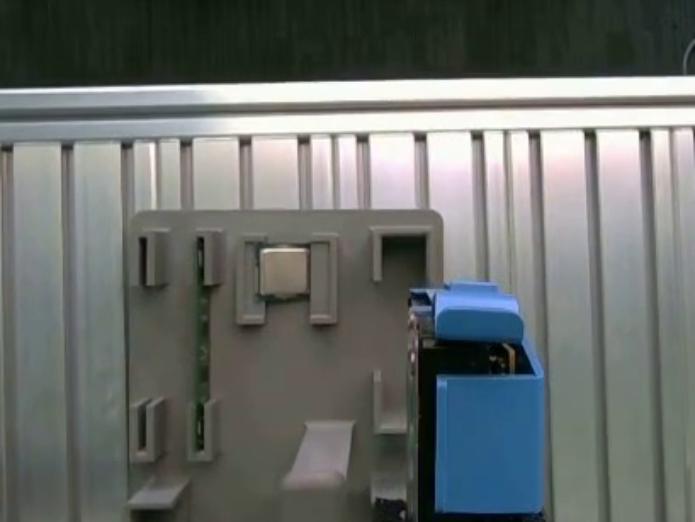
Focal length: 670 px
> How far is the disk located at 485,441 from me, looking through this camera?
0.120 m
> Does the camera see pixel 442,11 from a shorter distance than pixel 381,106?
no
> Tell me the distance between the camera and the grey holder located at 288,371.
0.451 m
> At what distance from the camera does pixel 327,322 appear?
0.440 m
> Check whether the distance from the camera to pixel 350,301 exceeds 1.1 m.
no
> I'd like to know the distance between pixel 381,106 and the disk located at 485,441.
0.366 m
